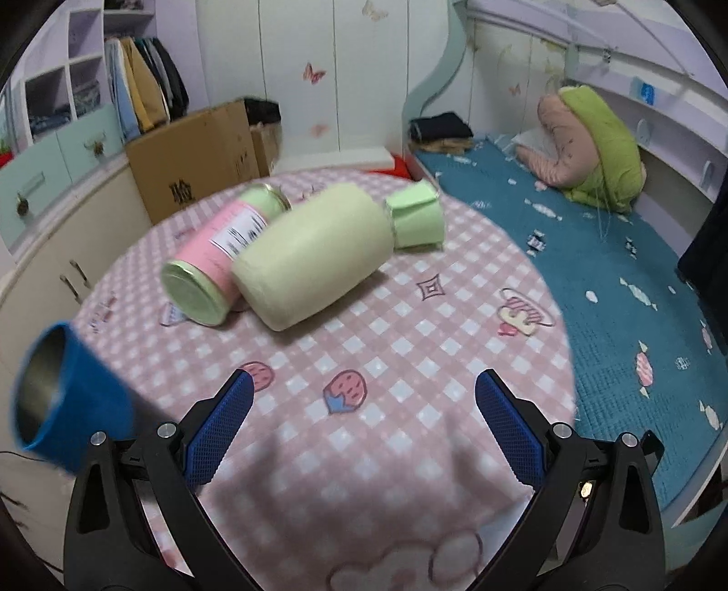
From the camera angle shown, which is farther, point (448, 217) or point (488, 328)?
point (448, 217)

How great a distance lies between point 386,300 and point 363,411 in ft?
0.301

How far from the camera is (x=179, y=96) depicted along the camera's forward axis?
93.2 centimetres

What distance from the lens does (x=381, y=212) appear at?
0.192m

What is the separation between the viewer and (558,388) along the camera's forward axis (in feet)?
0.493

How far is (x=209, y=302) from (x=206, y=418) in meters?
0.129

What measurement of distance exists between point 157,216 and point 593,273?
63.11 inches

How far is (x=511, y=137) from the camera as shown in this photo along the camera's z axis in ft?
4.414

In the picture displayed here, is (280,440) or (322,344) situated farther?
(322,344)

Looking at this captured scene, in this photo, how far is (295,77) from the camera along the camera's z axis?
45.15 inches

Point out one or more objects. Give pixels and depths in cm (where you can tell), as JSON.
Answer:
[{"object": "green cap", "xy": [418, 218], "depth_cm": 22.9}, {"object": "teal mattress", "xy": [591, 254], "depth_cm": 69.0}, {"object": "blue metal cup", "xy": [68, 400]}]

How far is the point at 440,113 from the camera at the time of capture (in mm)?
1352

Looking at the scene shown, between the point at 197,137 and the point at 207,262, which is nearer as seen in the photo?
the point at 207,262

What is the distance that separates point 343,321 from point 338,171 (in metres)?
0.305

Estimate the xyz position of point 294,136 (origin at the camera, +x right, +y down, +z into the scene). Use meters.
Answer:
(-0.403, -0.905, 1.399)

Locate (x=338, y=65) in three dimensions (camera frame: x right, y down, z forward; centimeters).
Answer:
(-14.0, -122.0, 113.0)

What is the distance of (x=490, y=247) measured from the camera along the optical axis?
0.263 m

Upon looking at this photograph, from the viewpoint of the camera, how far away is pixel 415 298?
0.219 m
